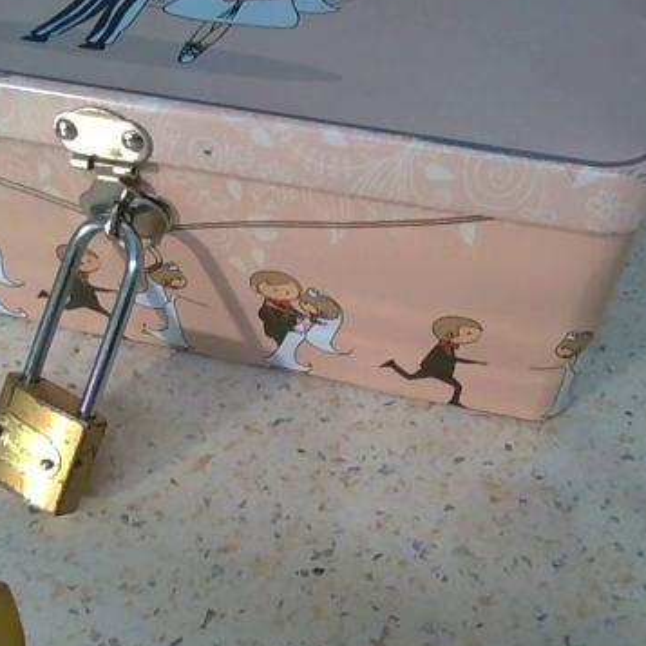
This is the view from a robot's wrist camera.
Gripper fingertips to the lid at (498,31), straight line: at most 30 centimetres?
Yes

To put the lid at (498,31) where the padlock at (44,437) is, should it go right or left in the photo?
left

